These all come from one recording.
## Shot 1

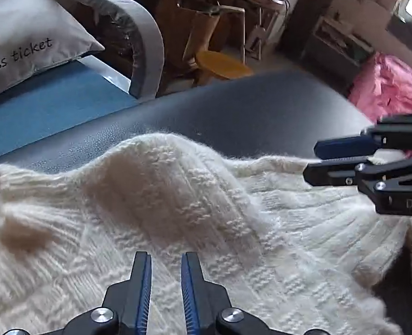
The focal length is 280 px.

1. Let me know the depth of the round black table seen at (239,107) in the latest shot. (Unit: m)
0.309 m or so.
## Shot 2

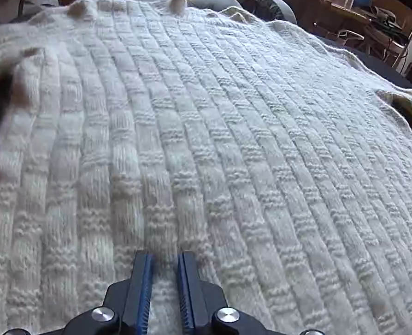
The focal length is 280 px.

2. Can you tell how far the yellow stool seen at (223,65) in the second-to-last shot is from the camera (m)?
The depth is 1.109 m.
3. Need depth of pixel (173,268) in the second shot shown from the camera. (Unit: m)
Maybe 0.116 m.
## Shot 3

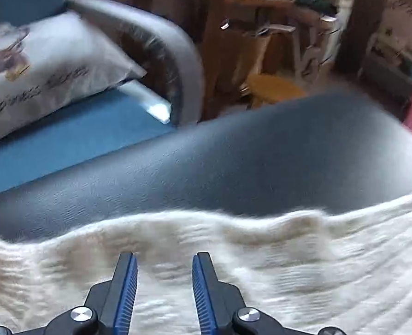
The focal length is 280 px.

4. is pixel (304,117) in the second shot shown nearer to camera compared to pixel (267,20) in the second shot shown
Yes
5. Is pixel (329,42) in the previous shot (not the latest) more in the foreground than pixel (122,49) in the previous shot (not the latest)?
No
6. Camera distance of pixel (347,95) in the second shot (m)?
The camera is 0.310 m from pixel (347,95) in the second shot.
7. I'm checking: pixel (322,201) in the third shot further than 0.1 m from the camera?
Yes
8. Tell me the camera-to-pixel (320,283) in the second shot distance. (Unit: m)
I'd estimate 0.127 m.
